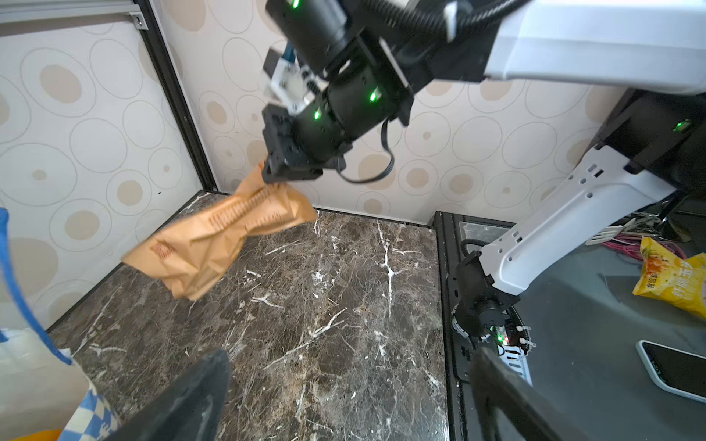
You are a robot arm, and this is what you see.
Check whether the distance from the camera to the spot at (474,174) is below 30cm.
no
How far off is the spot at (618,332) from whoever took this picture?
about 46.1cm
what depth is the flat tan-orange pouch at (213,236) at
about 32.5cm
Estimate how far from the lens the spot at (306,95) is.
about 29.4cm
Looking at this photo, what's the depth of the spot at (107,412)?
about 19.1cm
